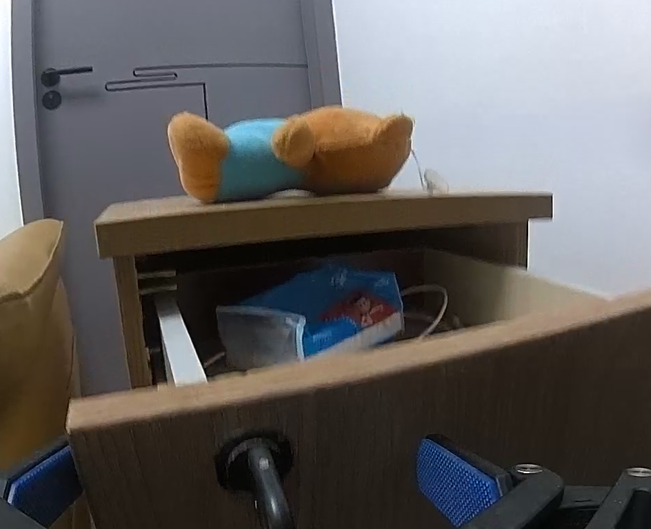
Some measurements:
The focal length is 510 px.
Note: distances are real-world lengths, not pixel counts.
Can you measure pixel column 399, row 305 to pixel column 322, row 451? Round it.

approx 34 centimetres

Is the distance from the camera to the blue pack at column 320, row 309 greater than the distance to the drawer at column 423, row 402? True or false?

True.

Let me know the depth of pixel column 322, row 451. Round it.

13 centimetres or so.

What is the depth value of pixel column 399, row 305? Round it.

47 centimetres, roughly.

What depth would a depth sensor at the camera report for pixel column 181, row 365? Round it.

About 26 centimetres from the camera.

